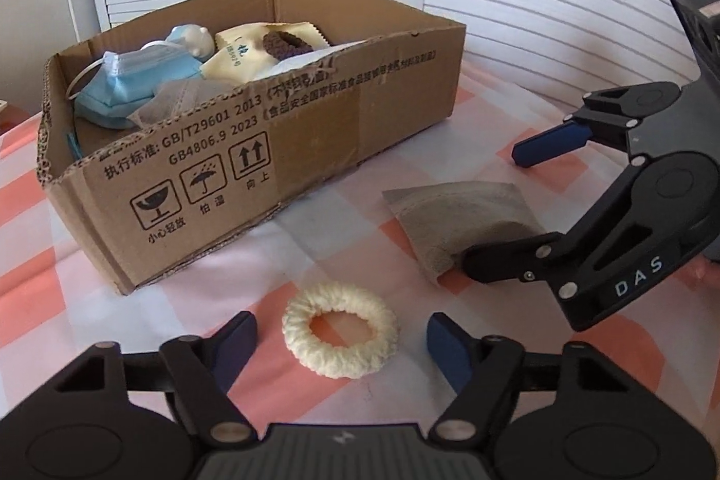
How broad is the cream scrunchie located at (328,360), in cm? 4.7 cm
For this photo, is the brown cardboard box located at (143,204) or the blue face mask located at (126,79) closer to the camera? the brown cardboard box
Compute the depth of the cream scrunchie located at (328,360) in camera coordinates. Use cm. 14.2 cm
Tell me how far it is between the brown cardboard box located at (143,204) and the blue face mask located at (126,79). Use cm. 13.1 cm
